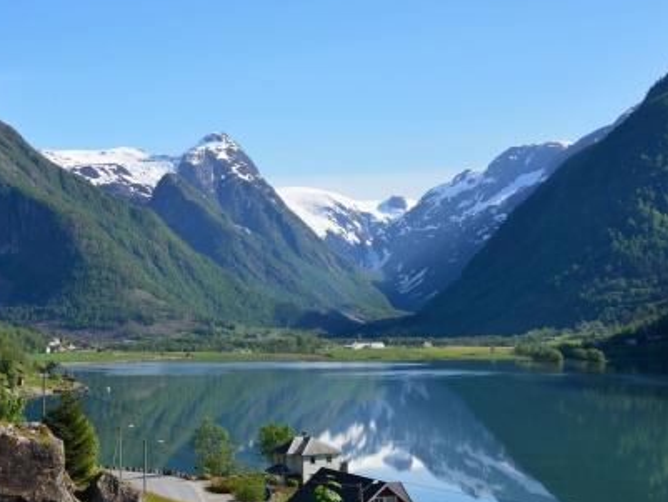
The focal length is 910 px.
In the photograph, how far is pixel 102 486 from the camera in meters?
38.0

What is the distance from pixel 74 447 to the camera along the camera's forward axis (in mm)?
54644

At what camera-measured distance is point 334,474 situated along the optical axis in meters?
78.0

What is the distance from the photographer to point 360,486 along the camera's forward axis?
79.4 m

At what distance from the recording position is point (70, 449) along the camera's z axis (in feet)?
177

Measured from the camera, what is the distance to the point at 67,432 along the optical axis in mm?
55655

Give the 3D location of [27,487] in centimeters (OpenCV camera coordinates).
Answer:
(-938, 727, 2703)

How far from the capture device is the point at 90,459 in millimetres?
56020

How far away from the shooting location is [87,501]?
37.7 m

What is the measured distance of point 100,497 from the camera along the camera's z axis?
124ft
